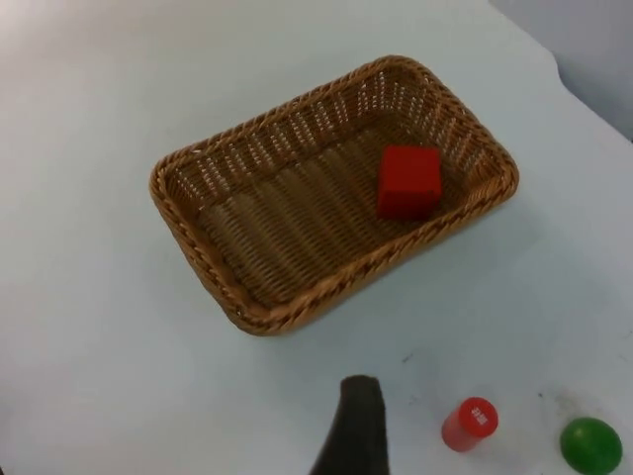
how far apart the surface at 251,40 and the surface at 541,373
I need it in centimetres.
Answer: 47.4 centimetres.
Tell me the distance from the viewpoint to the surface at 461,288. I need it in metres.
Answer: 0.553 metres.
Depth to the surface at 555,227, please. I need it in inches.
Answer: 23.2 inches.
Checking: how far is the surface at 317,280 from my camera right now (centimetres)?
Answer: 53.3 centimetres.
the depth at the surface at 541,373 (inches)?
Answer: 20.4 inches.
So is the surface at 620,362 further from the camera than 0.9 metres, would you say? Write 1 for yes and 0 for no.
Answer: 0
